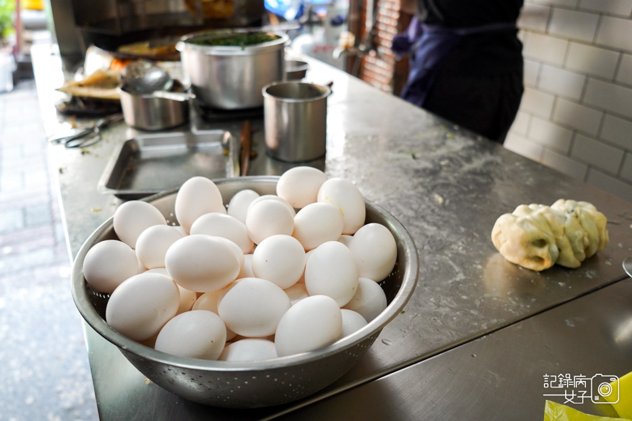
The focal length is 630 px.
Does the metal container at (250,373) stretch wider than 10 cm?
yep

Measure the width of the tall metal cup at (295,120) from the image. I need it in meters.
0.124 m

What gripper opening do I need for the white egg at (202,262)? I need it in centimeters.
4.9 cm

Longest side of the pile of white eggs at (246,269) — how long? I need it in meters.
0.277 m

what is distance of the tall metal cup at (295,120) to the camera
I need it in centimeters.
95.2 cm

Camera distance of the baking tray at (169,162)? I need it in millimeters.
999 mm

